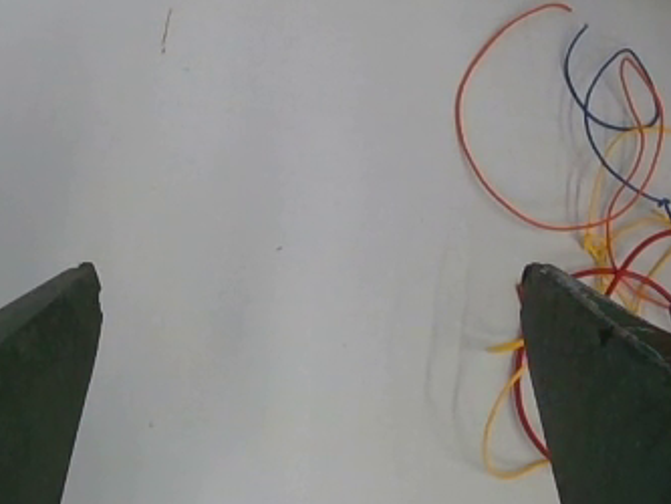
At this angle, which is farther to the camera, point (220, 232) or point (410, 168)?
point (410, 168)

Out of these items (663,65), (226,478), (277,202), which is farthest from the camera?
(663,65)

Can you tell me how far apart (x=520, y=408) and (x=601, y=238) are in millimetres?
105

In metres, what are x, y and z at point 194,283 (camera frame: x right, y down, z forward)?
(-0.066, 0.014, 0.369)

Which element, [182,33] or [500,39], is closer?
[182,33]

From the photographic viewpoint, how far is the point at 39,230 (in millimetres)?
354

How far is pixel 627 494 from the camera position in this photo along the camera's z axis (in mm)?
103

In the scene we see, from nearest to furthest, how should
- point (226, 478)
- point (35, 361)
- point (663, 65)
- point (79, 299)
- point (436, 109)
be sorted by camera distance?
1. point (35, 361)
2. point (79, 299)
3. point (226, 478)
4. point (436, 109)
5. point (663, 65)

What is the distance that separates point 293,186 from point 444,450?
0.147 meters

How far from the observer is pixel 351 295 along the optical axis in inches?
15.30

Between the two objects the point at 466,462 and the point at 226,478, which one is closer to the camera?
the point at 226,478

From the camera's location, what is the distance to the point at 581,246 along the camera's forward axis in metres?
0.428

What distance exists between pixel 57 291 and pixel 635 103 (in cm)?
40.6

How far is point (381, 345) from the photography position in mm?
388

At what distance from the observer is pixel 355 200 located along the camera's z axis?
39.8 cm

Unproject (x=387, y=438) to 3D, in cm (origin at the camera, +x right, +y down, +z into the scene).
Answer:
(2.5, 8.7, 38.1)

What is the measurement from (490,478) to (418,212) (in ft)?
0.441

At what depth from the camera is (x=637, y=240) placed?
438 mm

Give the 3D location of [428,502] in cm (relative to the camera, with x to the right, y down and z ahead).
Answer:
(4.3, 11.7, 38.1)

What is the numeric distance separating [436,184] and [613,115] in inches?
4.79

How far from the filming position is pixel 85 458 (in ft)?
1.127

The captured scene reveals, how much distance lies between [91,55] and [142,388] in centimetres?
16.1

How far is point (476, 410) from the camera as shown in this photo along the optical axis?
0.395 metres
